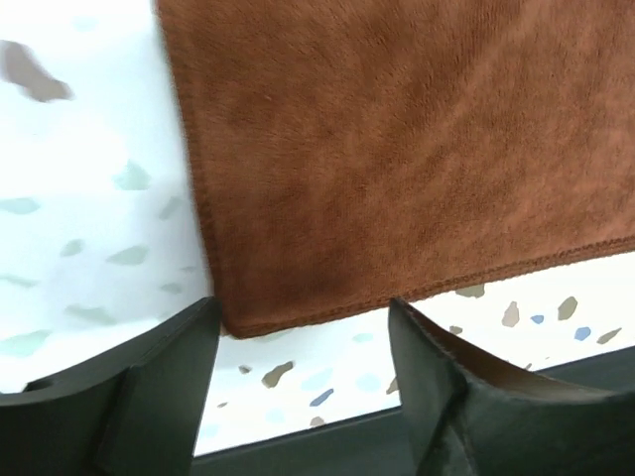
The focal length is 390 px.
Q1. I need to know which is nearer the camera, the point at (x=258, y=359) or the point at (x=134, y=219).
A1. The point at (x=134, y=219)

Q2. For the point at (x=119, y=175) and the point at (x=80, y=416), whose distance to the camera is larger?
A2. The point at (x=119, y=175)

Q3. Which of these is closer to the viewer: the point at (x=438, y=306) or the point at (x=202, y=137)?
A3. The point at (x=202, y=137)

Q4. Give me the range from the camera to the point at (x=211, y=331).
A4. 13.3 centimeters

